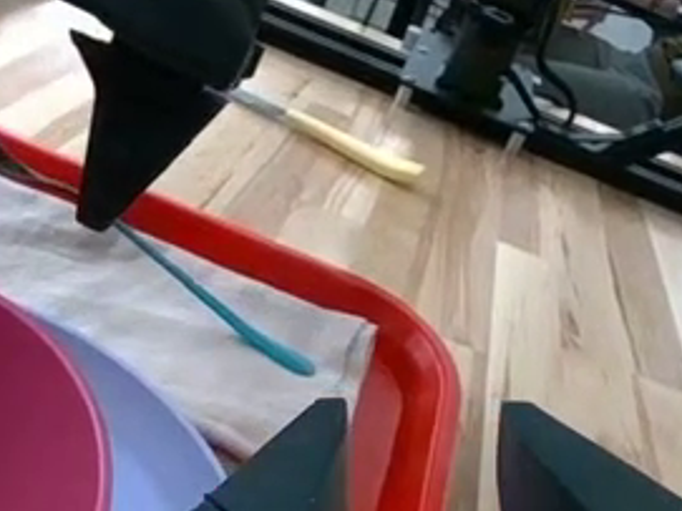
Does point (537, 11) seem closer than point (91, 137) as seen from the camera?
No

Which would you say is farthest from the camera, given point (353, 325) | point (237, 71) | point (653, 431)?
point (653, 431)

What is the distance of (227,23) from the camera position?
257 millimetres

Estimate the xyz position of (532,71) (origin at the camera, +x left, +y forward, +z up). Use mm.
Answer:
(-174, 745, 166)

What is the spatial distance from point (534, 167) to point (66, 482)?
0.596m

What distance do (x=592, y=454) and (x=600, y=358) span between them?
0.420m

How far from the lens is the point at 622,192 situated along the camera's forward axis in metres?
0.749

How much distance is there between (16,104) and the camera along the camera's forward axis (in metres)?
0.503

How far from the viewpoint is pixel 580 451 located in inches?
3.38

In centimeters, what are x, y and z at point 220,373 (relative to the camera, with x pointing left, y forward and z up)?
(4.9, 33.3, -4.9)

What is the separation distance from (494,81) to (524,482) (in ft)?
2.275

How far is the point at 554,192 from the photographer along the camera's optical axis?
0.692 m

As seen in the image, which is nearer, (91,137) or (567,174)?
(91,137)

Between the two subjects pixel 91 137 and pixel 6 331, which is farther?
pixel 91 137

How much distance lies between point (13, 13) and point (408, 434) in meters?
0.458

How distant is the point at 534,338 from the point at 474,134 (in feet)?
1.012

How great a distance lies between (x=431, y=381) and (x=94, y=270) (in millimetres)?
163

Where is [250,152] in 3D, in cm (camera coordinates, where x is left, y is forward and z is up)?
(6.1, 55.7, 6.9)

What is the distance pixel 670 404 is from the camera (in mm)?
464

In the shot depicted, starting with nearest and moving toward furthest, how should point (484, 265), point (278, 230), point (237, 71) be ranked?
point (237, 71)
point (278, 230)
point (484, 265)

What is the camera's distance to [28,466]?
0.674 ft

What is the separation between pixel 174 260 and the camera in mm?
400

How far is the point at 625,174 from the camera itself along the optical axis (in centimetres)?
75.3
